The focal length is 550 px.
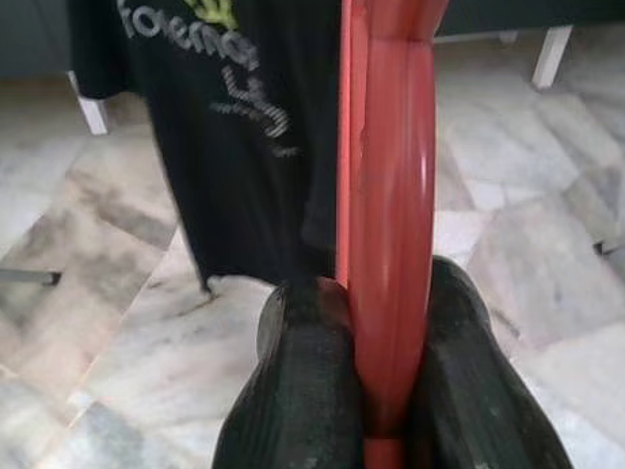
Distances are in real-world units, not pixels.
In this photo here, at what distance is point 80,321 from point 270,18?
766 mm

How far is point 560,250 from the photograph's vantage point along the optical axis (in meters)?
1.06

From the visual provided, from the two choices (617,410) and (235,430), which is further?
(617,410)

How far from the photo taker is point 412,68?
65 mm

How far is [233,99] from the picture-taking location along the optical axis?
511 millimetres

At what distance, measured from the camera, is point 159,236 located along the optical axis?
112.6cm

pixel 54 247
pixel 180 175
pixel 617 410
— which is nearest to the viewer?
pixel 180 175

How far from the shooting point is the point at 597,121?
133.1 cm

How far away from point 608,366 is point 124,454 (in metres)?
0.79

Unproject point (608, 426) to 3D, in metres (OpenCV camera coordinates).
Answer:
(0.459, 0.298, 0.817)

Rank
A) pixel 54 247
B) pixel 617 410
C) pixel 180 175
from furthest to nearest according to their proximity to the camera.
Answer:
pixel 54 247 > pixel 617 410 > pixel 180 175

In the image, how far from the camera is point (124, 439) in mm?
840

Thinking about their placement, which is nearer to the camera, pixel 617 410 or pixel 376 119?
pixel 376 119

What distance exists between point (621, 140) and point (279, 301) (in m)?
1.43

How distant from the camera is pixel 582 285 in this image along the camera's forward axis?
100.0cm

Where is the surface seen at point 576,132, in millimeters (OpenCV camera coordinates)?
(636, -246, 1306)

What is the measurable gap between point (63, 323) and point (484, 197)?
87.0cm

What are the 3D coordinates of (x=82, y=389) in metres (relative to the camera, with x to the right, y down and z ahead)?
(-0.380, 0.257, 0.900)

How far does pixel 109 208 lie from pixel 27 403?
1.467ft

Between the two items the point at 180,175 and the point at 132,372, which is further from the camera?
the point at 132,372

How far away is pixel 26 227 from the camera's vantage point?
1.16 m

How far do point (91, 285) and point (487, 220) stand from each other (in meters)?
0.79

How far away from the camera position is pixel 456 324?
0.230 ft
